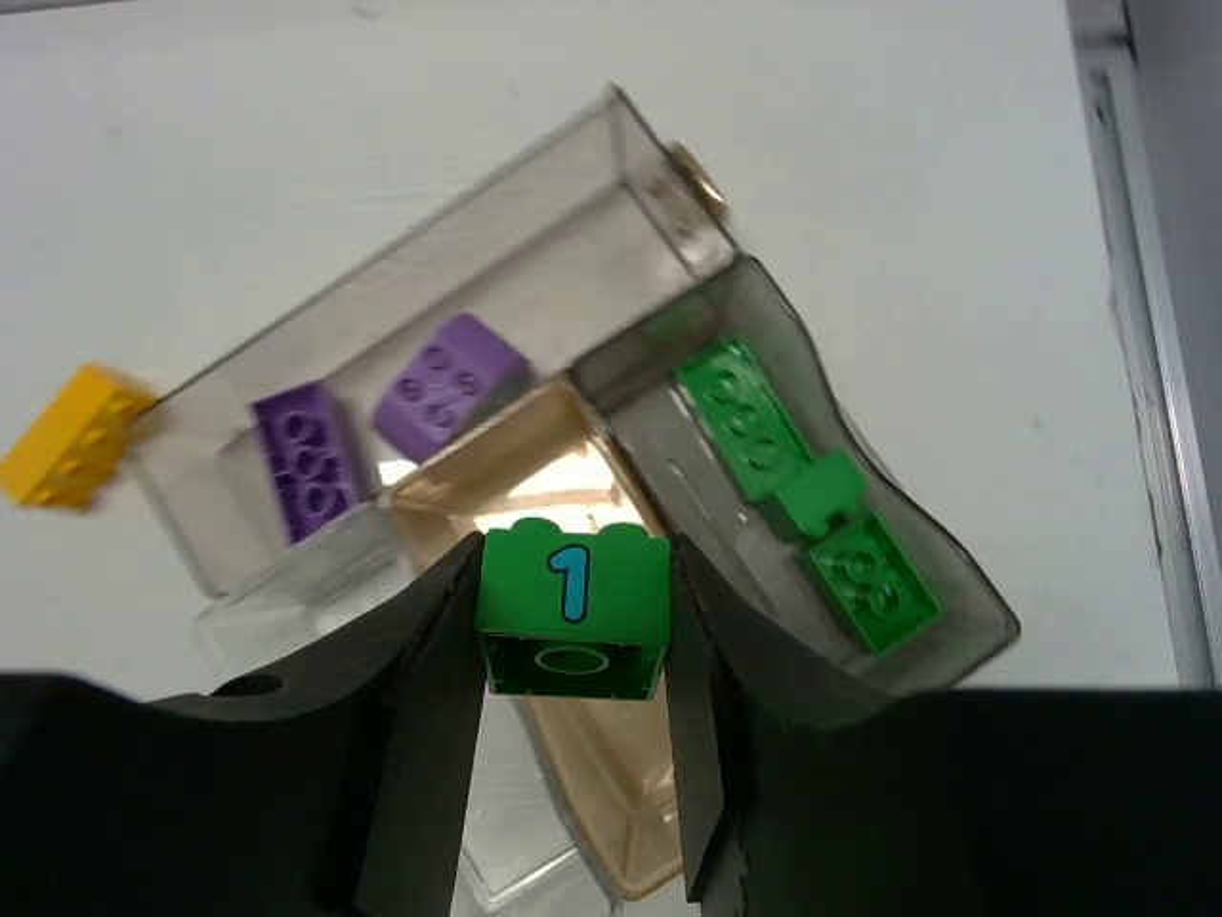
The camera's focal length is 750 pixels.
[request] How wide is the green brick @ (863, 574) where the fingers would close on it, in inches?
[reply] 1.4
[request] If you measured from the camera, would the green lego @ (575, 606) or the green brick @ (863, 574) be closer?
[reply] green lego
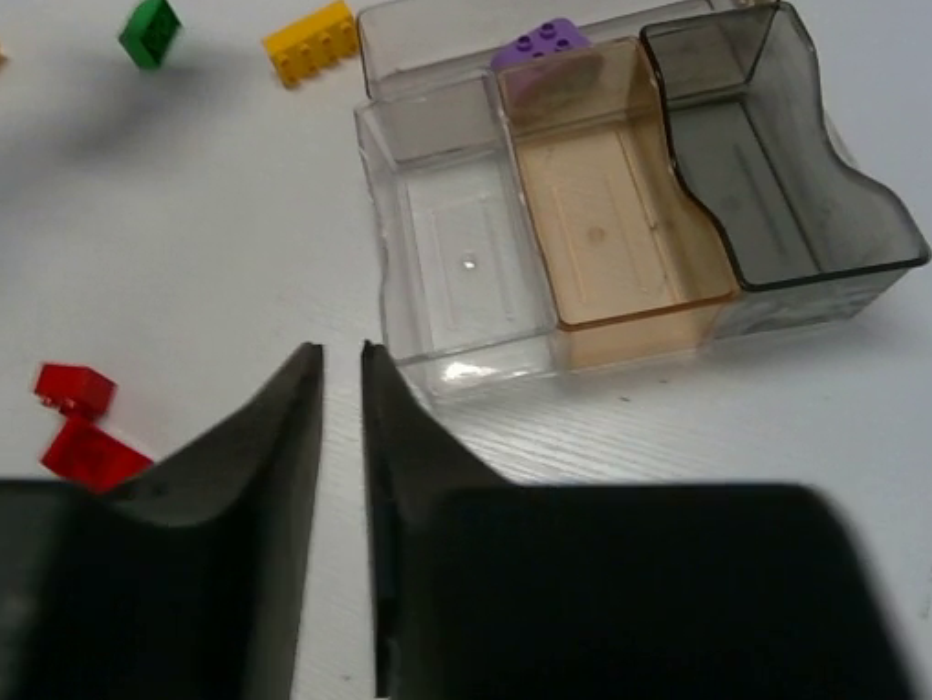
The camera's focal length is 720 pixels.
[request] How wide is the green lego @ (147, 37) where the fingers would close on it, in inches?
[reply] 1.3
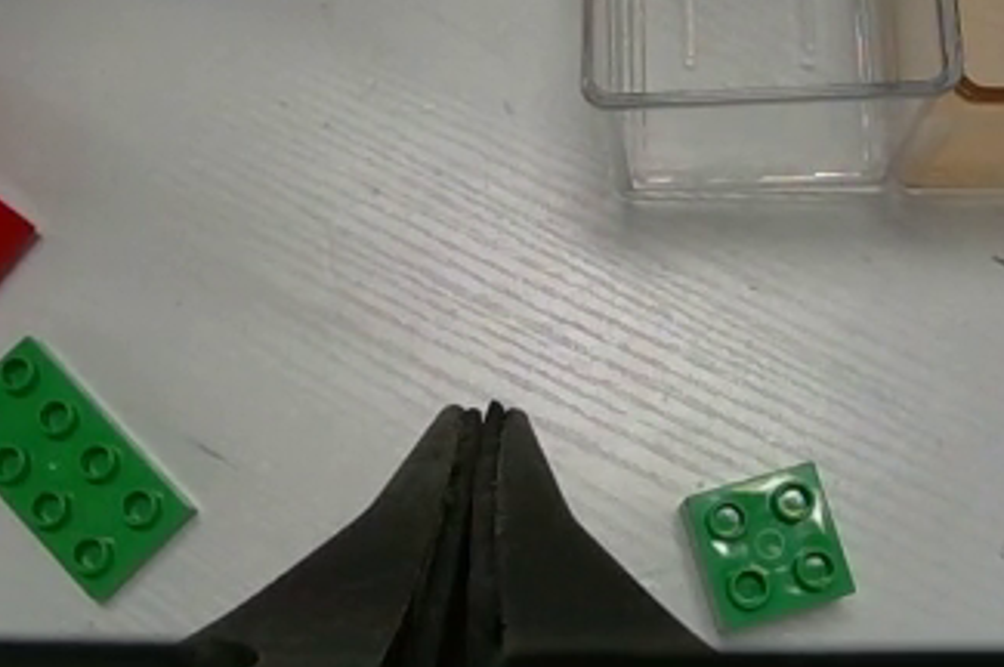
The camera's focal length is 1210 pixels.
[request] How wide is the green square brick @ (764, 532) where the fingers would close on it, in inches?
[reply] 1.2
